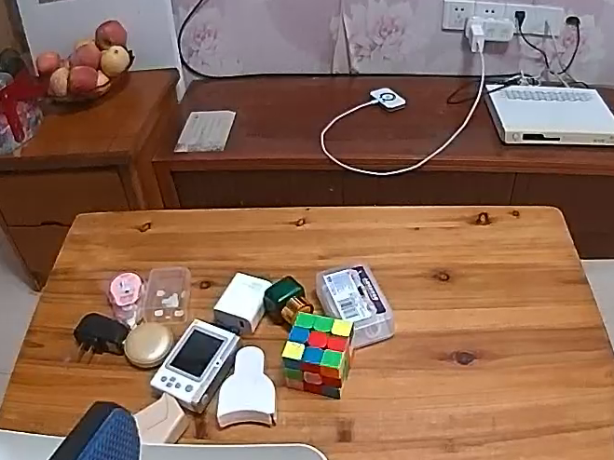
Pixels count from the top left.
the colour cube near 316,352 width (real) (cm) = 6
camera-to-colour cube near 316,352 distance (cm) = 50
the gold round compact near 145,347 z distance from camera (cm) = 53
